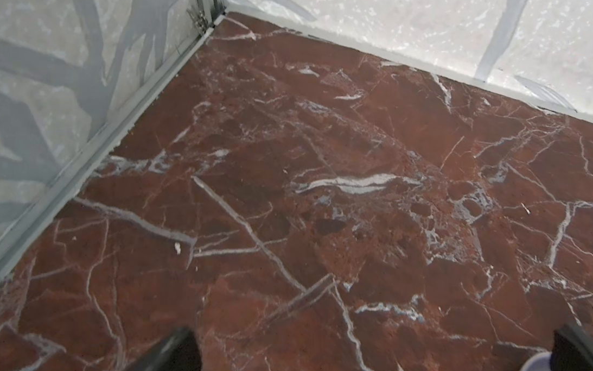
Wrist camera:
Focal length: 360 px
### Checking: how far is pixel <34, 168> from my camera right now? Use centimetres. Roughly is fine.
39

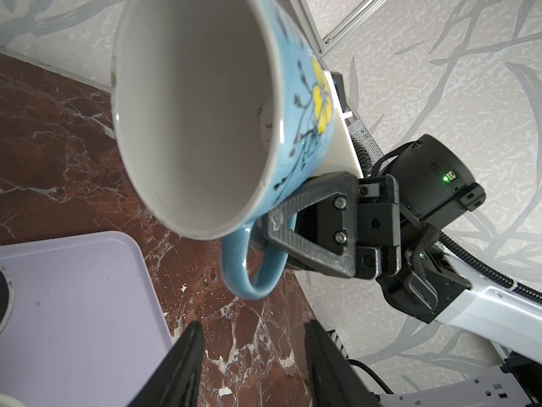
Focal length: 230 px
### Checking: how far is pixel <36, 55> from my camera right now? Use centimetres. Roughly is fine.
36

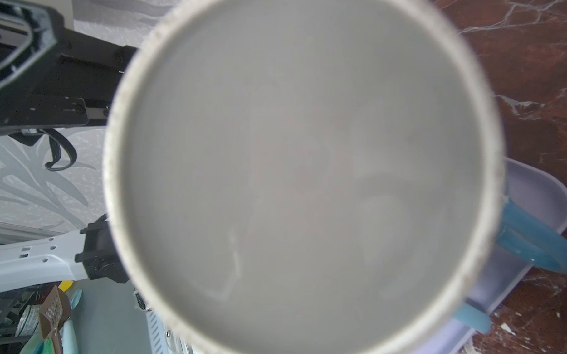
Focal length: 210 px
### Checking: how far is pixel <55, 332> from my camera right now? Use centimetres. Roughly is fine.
52

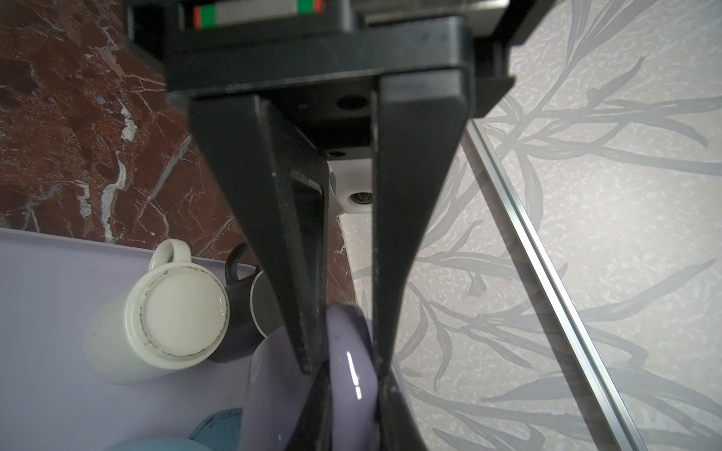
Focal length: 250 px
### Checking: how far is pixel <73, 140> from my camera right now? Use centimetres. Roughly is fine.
26

